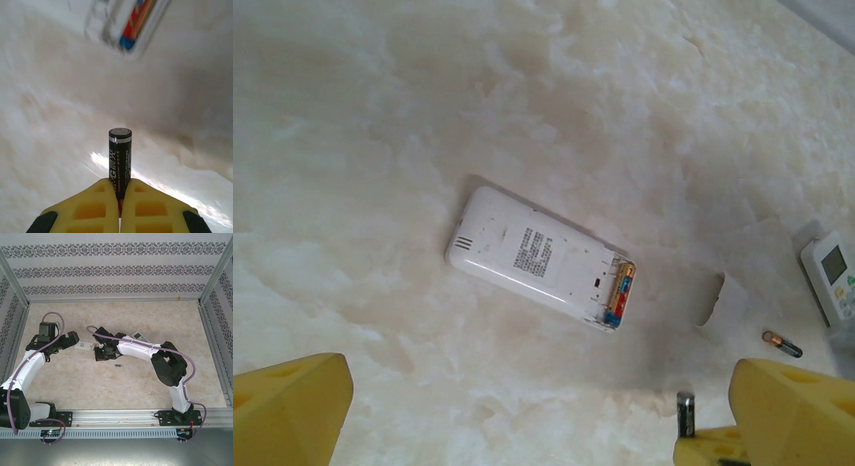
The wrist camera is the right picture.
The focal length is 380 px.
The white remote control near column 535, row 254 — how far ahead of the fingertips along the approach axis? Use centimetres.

About 13.6 cm, forward only.

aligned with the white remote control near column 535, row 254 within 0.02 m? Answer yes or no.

No

